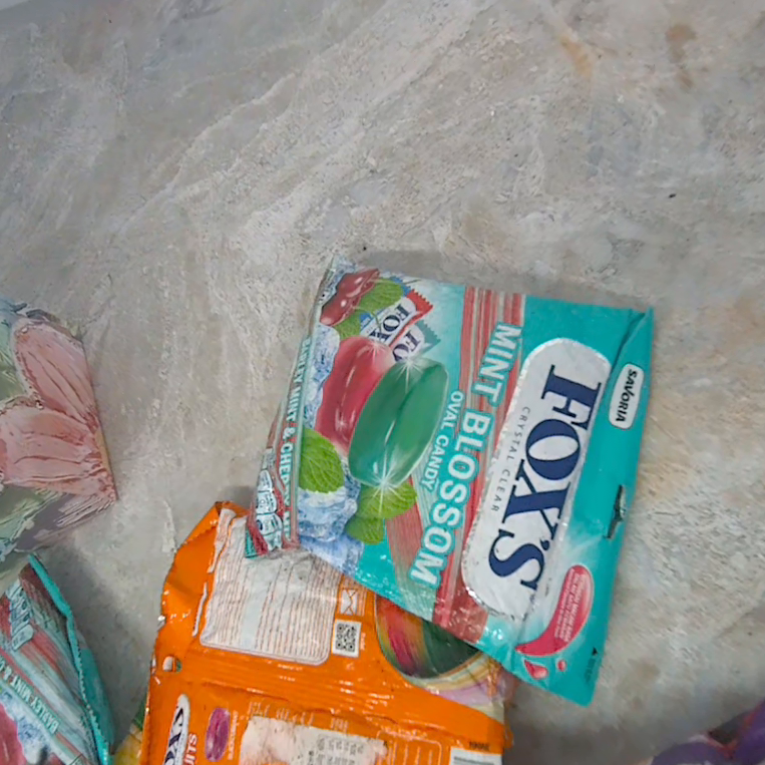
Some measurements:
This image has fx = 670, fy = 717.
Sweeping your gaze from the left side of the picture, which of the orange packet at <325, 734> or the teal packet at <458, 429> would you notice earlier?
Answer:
The orange packet.
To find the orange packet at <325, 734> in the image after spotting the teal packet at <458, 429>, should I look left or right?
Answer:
Left.
